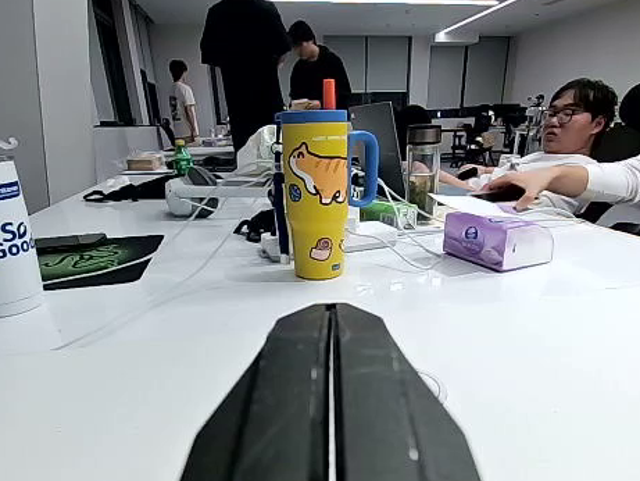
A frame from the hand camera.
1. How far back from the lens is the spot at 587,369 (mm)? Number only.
327
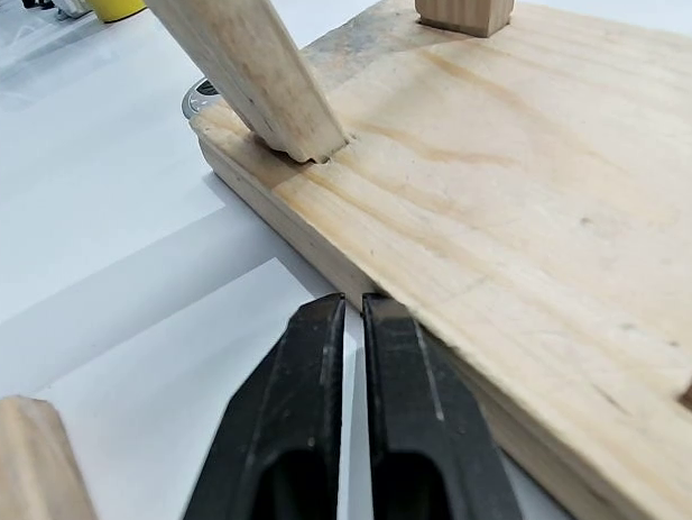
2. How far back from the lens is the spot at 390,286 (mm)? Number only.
82
